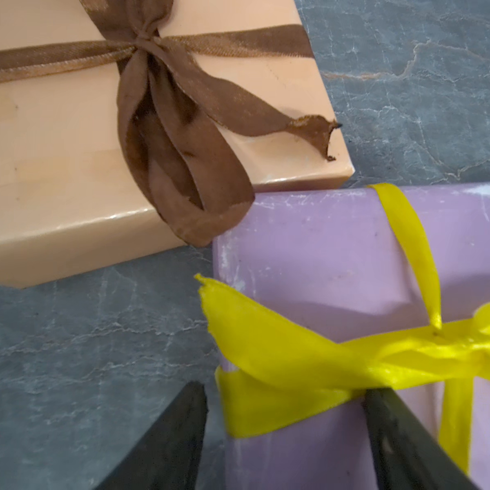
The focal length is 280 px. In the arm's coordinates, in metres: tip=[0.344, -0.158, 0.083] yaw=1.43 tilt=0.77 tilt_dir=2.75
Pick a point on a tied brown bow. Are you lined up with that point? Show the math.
Tied brown bow: pixel (186, 169)
Where the gripper would land if lowered vertically: (278, 397)
Offset right in the picture: about -0.036 m
Offset up in the picture: about 0.076 m
Picture right, in the arm's axes = (cos(yaw), sin(yaw)) = (cos(1.43), sin(1.43)) = (0.140, 0.990)
Picture up, in the arm's axes = (-sin(yaw), cos(yaw)) = (-0.990, 0.140)
Move = offset right * picture right + offset up * picture up = -0.036 * (0.140, 0.990) + 0.076 * (-0.990, 0.140) = (-0.080, -0.025) m
New position = tip + move = (0.344, -0.158) + (-0.080, -0.025) = (0.264, -0.183) m
Length of the move = sqrt((-0.080)^2 + (-0.025)^2) = 0.084 m
Lined up (within 0.02 m)? 0.084 >= 0.02, so no
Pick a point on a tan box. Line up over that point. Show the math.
Tan box: pixel (26, 208)
Where the gripper would land if lowered vertically: (278, 397)
Offset right in the picture: about -0.092 m
Offset up in the picture: about 0.062 m
Picture right, in the arm's axes = (cos(yaw), sin(yaw)) = (cos(1.43), sin(1.43)) = (0.140, 0.990)
Picture up, in the arm's axes = (-sin(yaw), cos(yaw)) = (-0.990, 0.140)
Move = offset right * picture right + offset up * picture up = -0.092 * (0.140, 0.990) + 0.062 * (-0.990, 0.140) = (-0.074, -0.082) m
New position = tip + move = (0.344, -0.158) + (-0.074, -0.082) = (0.270, -0.240) m
Length of the move = sqrt((-0.074)^2 + (-0.082)^2) = 0.110 m
Already lined up (within 0.02 m)? 0.110 >= 0.02, so no
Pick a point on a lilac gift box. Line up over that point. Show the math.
Lilac gift box: pixel (312, 256)
Where the gripper would land if lowered vertically: (278, 397)
Offset right in the picture: about 0.012 m
Offset up in the picture: about 0.045 m
Picture right, in the arm's axes = (cos(yaw), sin(yaw)) = (cos(1.43), sin(1.43)) = (0.140, 0.990)
Picture up, in the arm's axes = (-sin(yaw), cos(yaw)) = (-0.990, 0.140)
Move = offset right * picture right + offset up * picture up = 0.012 * (0.140, 0.990) + 0.045 * (-0.990, 0.140) = (-0.043, 0.018) m
New position = tip + move = (0.344, -0.158) + (-0.043, 0.018) = (0.301, -0.140) m
Length of the move = sqrt((-0.043)^2 + 0.018^2) = 0.047 m
Already lined up (within 0.02 m)? 0.047 >= 0.02, so no
